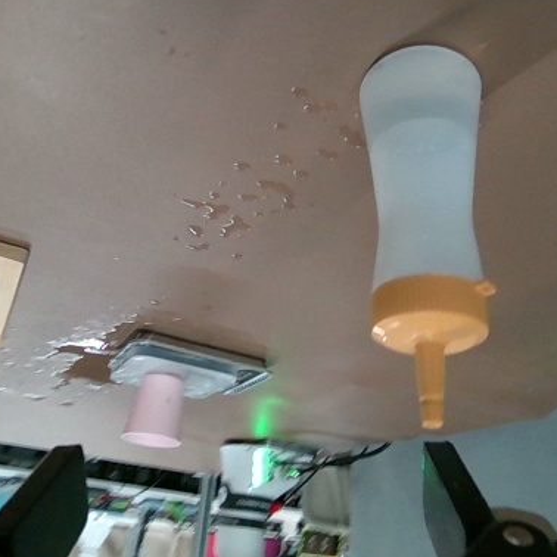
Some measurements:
What does the pink cup measure across? Answer in mm. No need to be exact. Say it as you would aloud.

Sixty-four millimetres.

The pink cup — depth? Answer in mm. No need to be exact. Say it as you would aloud.

Seven hundred thirty-one millimetres.

For this image, determine the depth of the sauce bottle. Answer in mm. No need to be exact. Say it as you would aloud.

Two hundred eighty-five millimetres.

